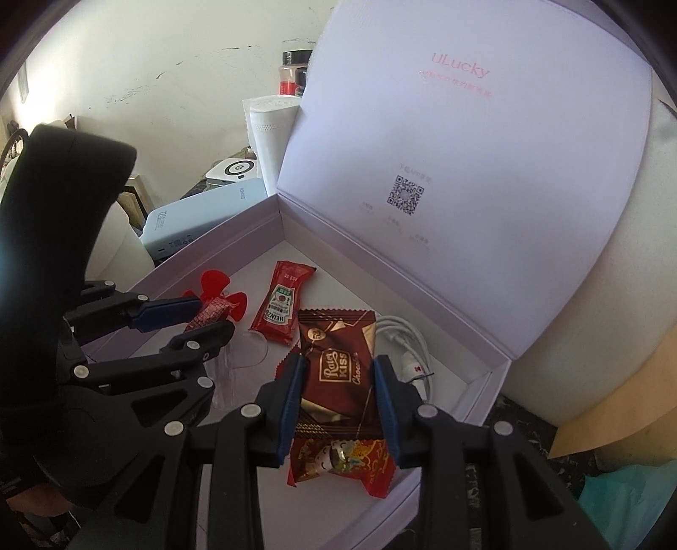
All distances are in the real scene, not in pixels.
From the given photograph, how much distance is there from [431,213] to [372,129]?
0.213 feet

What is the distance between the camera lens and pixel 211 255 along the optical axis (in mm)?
195

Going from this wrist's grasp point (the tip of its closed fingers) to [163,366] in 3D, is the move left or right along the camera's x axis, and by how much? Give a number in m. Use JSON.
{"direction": "left", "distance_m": 0.074}

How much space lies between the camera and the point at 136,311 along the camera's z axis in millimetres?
116

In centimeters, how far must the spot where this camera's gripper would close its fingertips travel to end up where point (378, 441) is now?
5.5

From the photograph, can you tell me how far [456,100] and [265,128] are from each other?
14.6cm

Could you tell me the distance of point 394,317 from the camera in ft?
0.607

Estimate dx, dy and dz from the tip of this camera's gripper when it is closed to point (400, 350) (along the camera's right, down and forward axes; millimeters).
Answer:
(46, 6, 55)

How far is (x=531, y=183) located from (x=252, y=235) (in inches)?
8.27

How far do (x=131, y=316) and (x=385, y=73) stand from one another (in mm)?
207

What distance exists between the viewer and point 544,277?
0.340 feet

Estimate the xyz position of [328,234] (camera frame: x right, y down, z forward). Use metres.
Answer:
(-0.006, -0.044, 0.192)

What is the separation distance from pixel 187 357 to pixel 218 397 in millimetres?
73

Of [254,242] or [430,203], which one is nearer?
[430,203]

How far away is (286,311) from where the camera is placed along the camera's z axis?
0.654 feet

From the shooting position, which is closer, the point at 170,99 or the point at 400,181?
the point at 400,181

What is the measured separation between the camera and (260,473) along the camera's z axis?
0.136 meters

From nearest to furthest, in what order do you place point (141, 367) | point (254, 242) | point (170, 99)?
point (141, 367) < point (254, 242) < point (170, 99)

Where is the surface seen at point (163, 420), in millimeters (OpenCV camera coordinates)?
(-57, 42, 64)

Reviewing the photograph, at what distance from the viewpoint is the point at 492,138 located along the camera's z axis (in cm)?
9.7

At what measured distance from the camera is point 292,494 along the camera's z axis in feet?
0.424

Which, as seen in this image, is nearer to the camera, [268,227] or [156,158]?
[268,227]

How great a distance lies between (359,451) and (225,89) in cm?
51.5

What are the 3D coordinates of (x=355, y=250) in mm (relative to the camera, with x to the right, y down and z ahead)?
(13, -30, 181)

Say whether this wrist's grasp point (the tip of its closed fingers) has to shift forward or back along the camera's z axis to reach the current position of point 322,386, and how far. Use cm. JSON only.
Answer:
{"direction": "back", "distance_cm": 2.3}

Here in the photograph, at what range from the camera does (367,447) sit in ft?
0.426

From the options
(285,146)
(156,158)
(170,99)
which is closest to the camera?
(285,146)
